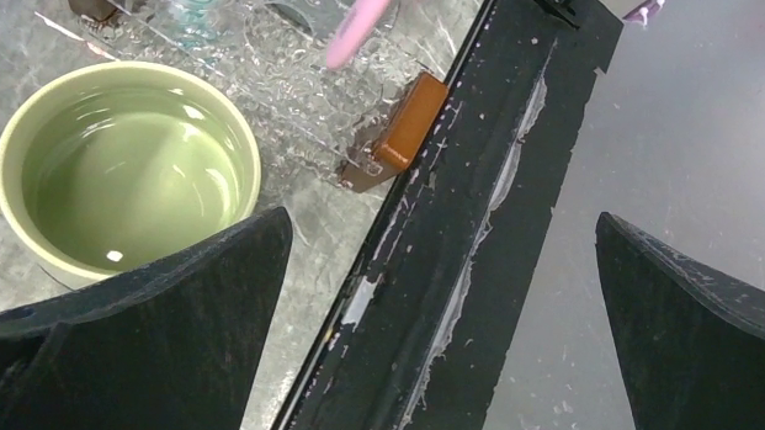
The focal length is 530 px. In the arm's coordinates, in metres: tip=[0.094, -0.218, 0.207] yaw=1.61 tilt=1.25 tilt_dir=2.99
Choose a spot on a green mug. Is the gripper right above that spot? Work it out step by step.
Green mug: pixel (121, 175)
Going straight down, the gripper lands at: (288, 279)
Error right in the picture: about -0.093 m
Error up in the picture: about 0.048 m
Picture right, in the arm's axes = (cos(yaw), sin(yaw)) = (cos(1.61), sin(1.61)) = (-0.039, 0.999)
Picture up, in the arm's axes = (-sin(yaw), cos(yaw)) = (-0.999, -0.039)
Move = error right * picture right + error up * picture up = -0.093 * (-0.039, 0.999) + 0.048 * (-0.999, -0.039) = (-0.044, -0.095) m
Goal = tip + move = (0.094, -0.218) + (-0.044, -0.095) = (0.050, -0.313) m
Distance to move = sqrt((-0.044)^2 + (-0.095)^2) = 0.105 m
Lined up (within 0.02 m)? 0.105 >= 0.02, so no
